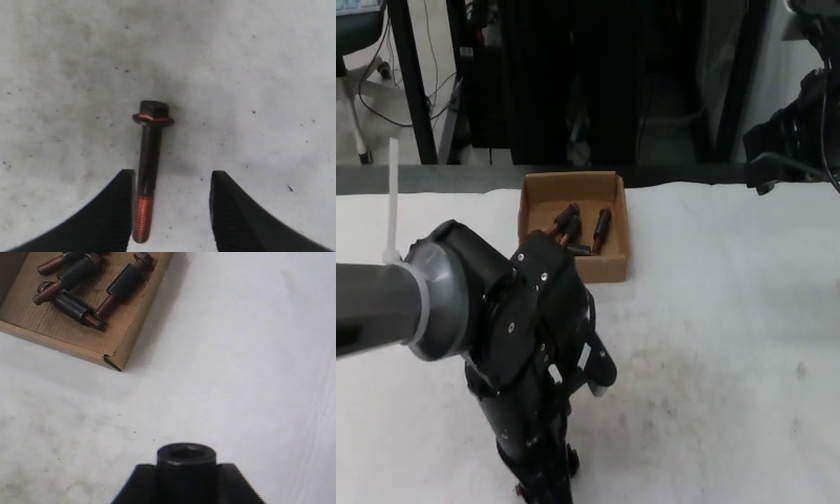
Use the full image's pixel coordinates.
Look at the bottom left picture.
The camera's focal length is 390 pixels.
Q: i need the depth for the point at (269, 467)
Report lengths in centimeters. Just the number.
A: 30.1
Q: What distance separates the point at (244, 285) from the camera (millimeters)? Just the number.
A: 348
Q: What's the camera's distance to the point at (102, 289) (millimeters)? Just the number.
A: 378
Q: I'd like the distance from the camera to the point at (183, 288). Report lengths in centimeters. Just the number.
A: 36.0
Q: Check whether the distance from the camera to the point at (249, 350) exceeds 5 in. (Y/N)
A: Y
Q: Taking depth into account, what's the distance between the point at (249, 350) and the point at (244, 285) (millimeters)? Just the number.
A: 62
